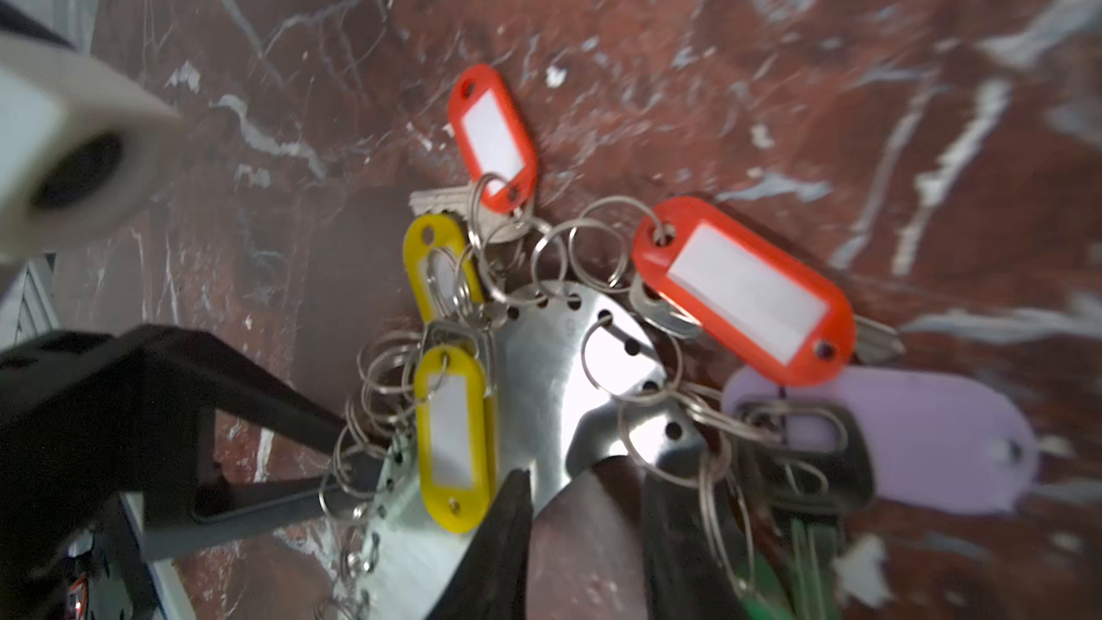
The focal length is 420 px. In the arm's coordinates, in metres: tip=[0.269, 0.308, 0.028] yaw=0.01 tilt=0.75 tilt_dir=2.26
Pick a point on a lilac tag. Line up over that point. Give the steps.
Lilac tag: pixel (929, 442)
Where the gripper would land: (597, 473)
Gap right in the image ≈ 0.066 m
Gap up in the image ≈ 0.015 m
Image right, in the arm's axes = (cos(yaw), sin(yaw)) = (cos(0.01), sin(0.01)) = (1.000, 0.010)
Image up, in the arm's axes = (-sin(yaw), cos(yaw)) = (-0.010, 1.000)
Move = gap right * image right + gap up * image up = 0.066 * (1.000, 0.010) + 0.015 * (-0.010, 1.000) = (0.066, 0.016) m
Target = tip + move = (0.269, 0.308) + (0.066, 0.016) = (0.335, 0.324) m
Length of the move = sqrt(0.066^2 + 0.016^2) = 0.068 m
Lined up to begin with (within 0.02 m)? 0.068 >= 0.02, so no
